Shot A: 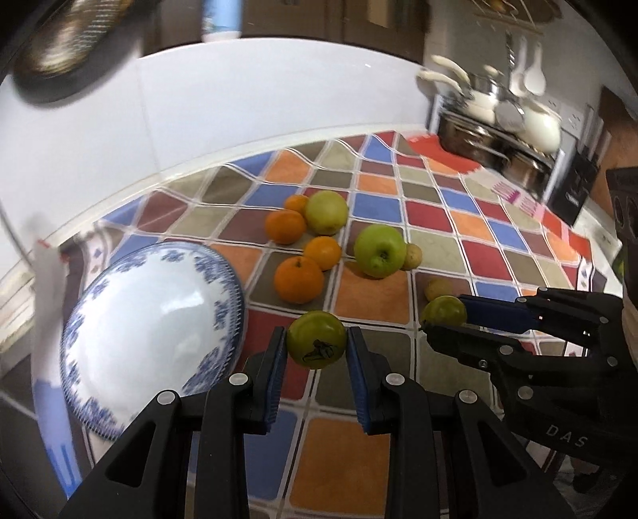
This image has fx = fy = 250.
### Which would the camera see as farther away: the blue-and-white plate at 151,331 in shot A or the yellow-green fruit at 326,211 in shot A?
the yellow-green fruit

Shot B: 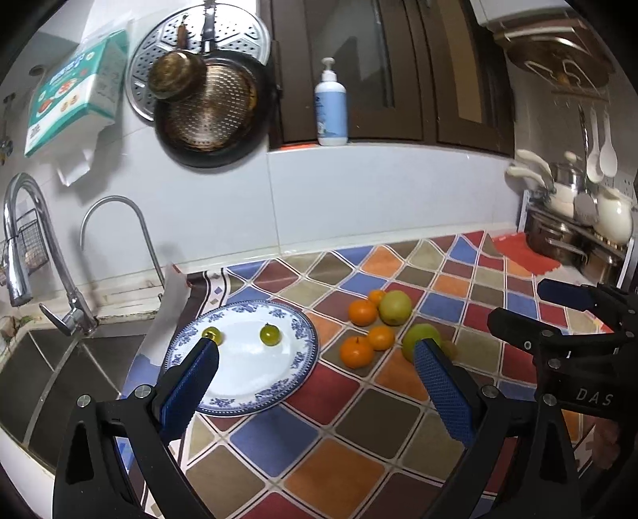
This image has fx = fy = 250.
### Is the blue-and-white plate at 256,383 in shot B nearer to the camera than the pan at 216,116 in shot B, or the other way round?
the blue-and-white plate

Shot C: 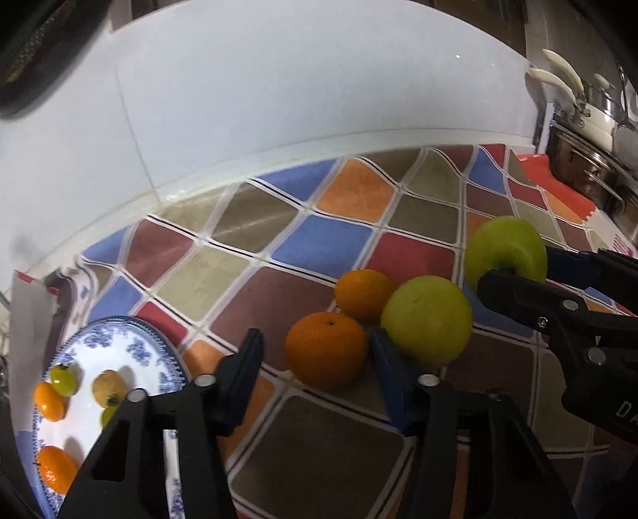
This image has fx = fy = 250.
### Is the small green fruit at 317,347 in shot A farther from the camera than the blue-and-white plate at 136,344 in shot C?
no

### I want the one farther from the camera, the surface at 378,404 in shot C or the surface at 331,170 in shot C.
the surface at 331,170 in shot C

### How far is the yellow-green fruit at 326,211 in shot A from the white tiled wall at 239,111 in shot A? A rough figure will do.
approx. 24 centimeters

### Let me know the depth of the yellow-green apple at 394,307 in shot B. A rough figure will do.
approx. 32 centimeters

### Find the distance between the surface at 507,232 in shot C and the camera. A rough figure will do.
approx. 9 centimeters

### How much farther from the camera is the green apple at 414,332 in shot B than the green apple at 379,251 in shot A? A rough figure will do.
6 centimeters

